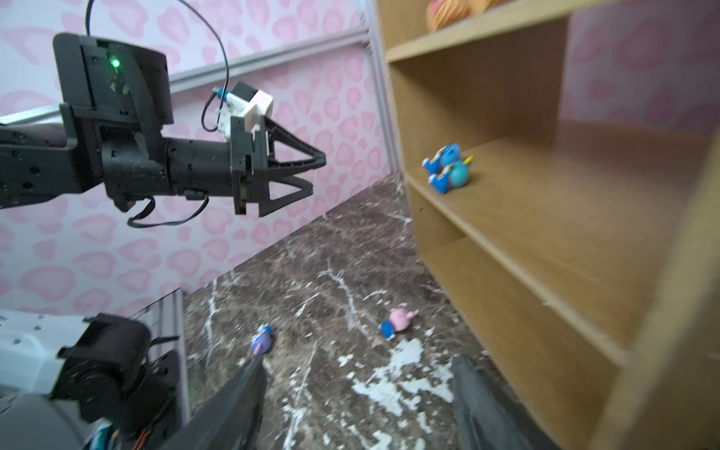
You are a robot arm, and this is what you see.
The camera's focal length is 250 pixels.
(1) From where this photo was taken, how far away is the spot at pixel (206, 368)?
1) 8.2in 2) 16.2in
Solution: 2
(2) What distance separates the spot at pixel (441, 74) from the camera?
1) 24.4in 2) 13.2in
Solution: 2
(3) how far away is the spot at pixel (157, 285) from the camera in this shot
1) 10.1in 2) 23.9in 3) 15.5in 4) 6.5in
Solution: 2
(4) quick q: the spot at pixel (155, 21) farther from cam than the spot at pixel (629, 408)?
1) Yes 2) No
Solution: 1
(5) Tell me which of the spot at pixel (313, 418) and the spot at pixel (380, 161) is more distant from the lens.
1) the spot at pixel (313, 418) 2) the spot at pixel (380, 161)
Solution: 2
